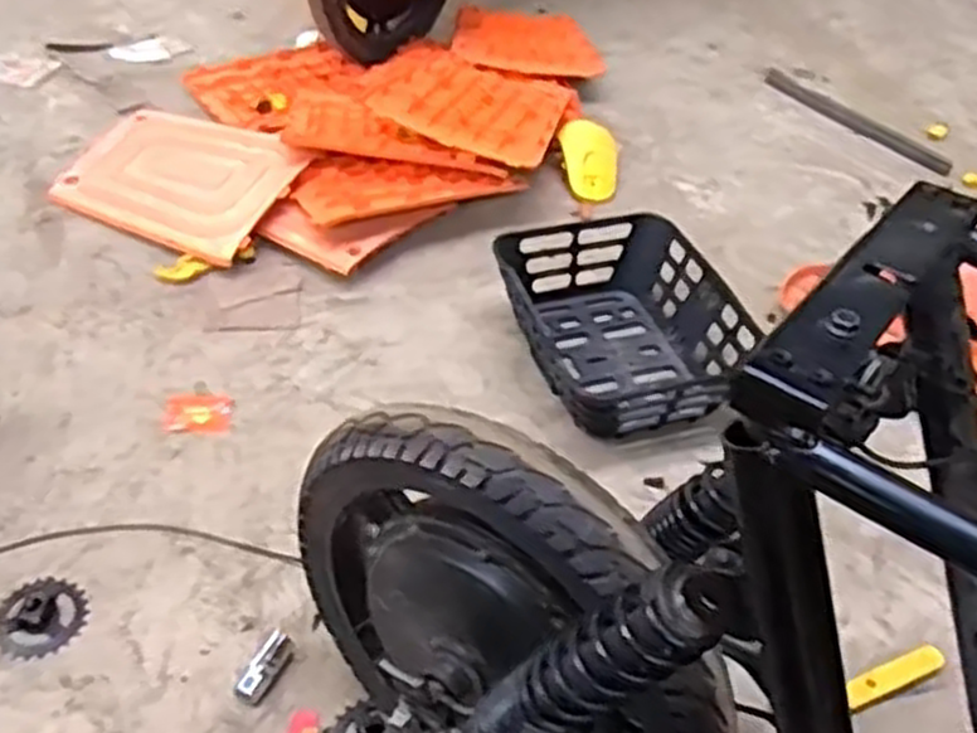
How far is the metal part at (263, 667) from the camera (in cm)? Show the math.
Opposite edges: (288, 636), (242, 700)
Actual span ≈ 7.5 cm
Span in the image = sqrt((288 - 242)^2 + (700 - 636)^2) = 79 px
Focal length ≈ 970 px
Distance = focal length * actual span / span in the image = 970 * 7.5 / 79 = 92.1 cm
